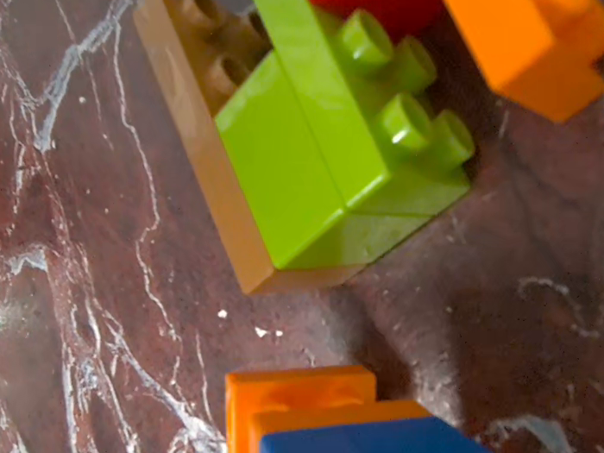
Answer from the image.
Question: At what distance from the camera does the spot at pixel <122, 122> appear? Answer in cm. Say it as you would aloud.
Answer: twenty centimetres

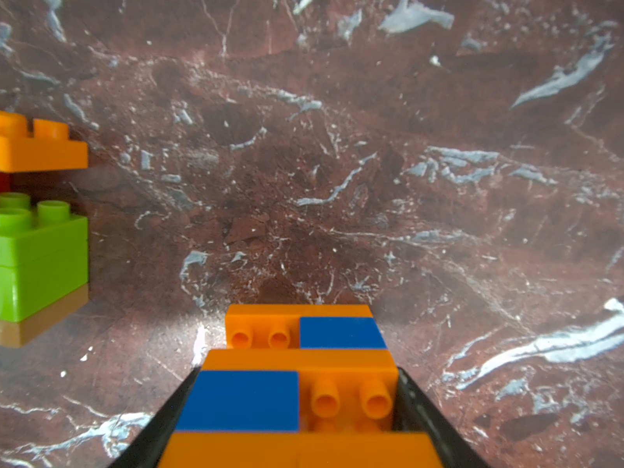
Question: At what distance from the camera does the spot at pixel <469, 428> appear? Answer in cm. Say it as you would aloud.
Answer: fourteen centimetres

